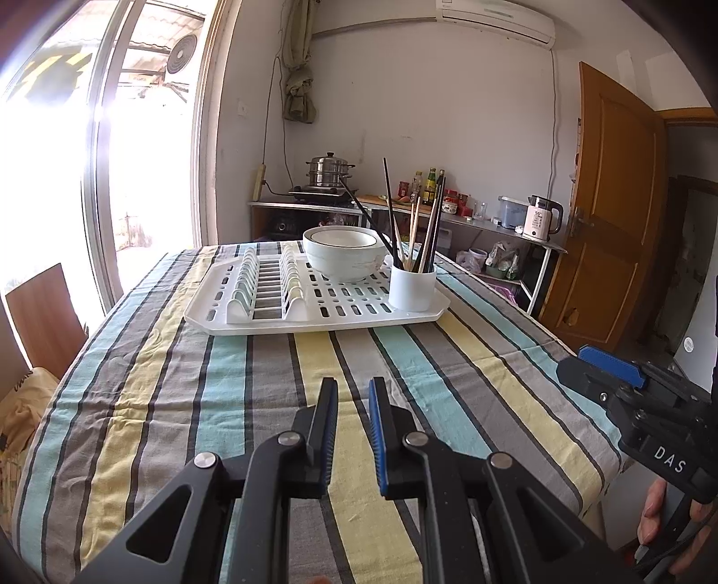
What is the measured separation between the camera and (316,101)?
1.523m

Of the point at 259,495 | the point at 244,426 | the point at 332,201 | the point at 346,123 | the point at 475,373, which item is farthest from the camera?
the point at 346,123

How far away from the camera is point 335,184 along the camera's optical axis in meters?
1.516

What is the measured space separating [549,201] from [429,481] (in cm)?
155.1

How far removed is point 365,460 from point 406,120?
1.924 meters

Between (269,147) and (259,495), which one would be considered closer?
(259,495)

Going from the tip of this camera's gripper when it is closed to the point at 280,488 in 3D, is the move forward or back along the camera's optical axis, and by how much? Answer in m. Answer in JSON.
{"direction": "back", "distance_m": 0.071}

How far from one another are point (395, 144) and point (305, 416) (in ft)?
6.245

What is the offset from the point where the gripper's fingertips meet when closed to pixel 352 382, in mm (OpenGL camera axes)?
(-3, -35, -149)

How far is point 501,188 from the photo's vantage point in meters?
1.482

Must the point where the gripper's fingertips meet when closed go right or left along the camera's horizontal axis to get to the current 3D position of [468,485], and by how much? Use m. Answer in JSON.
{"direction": "right", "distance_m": 0.033}

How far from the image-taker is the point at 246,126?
4.015 ft

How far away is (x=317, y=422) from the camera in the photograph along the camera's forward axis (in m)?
0.091

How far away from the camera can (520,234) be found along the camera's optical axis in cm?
126.4

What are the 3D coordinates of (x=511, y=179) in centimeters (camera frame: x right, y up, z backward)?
(101.7, 88.5, -143.3)

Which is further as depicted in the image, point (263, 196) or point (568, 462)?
point (263, 196)

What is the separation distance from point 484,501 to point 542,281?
1615 mm

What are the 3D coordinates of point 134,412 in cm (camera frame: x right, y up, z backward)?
(-21.7, -9.6, -19.3)

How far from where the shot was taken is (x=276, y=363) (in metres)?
0.292

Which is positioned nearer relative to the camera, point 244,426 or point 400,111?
point 244,426

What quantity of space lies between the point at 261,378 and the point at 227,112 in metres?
1.509

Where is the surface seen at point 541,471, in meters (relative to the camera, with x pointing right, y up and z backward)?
(0.172, -0.144, -0.181)

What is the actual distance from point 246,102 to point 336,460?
5.668ft

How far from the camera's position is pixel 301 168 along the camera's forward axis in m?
1.780

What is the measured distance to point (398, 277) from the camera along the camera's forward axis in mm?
387

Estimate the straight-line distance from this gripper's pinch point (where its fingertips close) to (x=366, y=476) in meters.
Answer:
0.105

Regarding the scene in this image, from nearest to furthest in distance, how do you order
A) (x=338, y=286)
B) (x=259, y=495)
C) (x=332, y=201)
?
(x=259, y=495), (x=338, y=286), (x=332, y=201)
